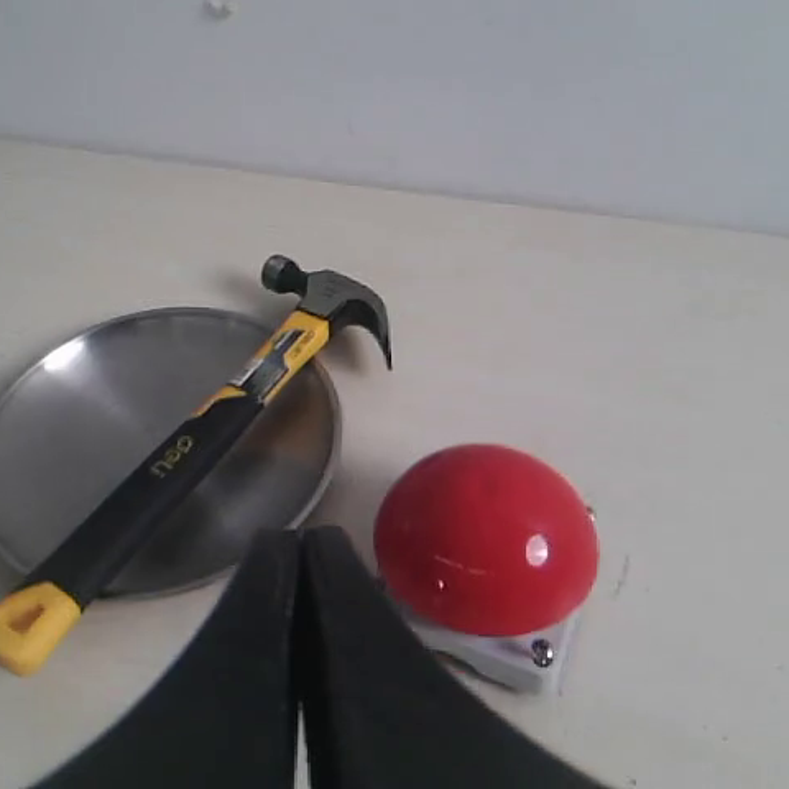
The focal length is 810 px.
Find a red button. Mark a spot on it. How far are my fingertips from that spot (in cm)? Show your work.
Where the fingertips would meet: pixel (302, 590), depth ≈ 12.0 cm
Red button: pixel (485, 538), depth ≈ 32.0 cm
Ahead = object depth - fingertip depth = 32.0 - 12.0 = 20.0 cm
Right of the fingertips ≈ 7.5 cm
Down from the fingertips ≈ 3.5 cm
Distance = √(ahead² + right² + down²) = √(20.0² + 7.5² + 3.5²) = 21.6 cm
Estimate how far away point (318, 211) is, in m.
0.598
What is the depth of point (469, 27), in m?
0.499
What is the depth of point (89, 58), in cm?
61.7
